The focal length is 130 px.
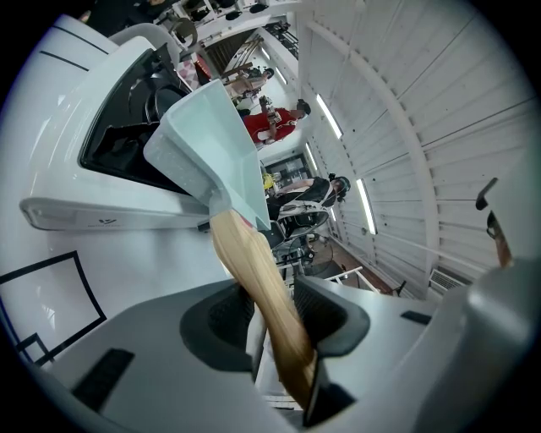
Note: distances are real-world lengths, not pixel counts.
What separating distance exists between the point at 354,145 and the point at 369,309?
3566 mm

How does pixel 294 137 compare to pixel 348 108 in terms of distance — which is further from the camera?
pixel 294 137

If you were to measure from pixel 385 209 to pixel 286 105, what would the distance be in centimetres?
497.8

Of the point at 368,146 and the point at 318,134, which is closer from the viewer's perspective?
the point at 368,146

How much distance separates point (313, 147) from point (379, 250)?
4243 millimetres

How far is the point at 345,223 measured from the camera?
14.545 ft

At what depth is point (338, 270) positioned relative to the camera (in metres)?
2.956

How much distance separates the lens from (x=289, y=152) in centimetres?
514.5

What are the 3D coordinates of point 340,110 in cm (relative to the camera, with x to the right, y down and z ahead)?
(164.3, -255.1, 234.7)

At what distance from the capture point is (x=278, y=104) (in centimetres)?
406.3

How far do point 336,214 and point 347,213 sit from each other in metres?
0.491

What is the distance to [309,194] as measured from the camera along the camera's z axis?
114.6 centimetres

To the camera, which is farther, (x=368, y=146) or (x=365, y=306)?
(x=368, y=146)

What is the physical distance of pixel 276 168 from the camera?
199.04 inches

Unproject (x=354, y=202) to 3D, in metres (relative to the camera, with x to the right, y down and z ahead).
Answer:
(2.504, -0.396, 3.484)

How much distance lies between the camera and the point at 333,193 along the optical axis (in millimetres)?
1168

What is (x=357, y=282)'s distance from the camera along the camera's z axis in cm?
222.3
